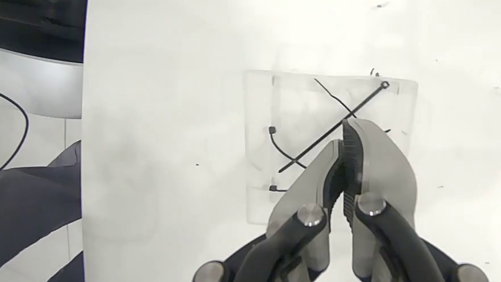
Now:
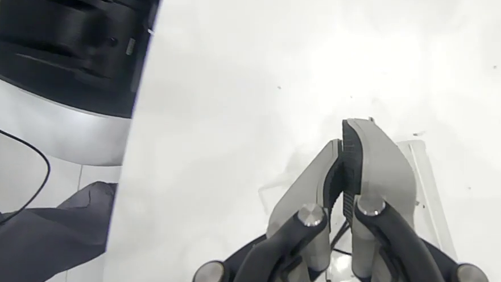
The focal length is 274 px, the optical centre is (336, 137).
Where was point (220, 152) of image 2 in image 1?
[179, 43]
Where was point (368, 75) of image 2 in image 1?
out of view
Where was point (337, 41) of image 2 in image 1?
out of view
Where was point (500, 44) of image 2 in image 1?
out of view
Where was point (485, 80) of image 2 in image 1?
out of view
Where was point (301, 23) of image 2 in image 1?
out of view
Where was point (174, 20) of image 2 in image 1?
out of view
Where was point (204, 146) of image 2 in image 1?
[162, 39]
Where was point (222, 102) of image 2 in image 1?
out of view
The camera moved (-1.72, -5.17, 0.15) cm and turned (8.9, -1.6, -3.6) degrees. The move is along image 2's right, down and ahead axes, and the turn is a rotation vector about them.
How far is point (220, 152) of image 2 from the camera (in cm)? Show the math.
Match in image 1: (179, 43)
Lens distortion: too large to triangulate
Depth ≈ 18.7 cm
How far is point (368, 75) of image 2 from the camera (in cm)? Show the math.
Match in image 1: out of view, so can't triangulate
Depth ≈ 17.5 cm
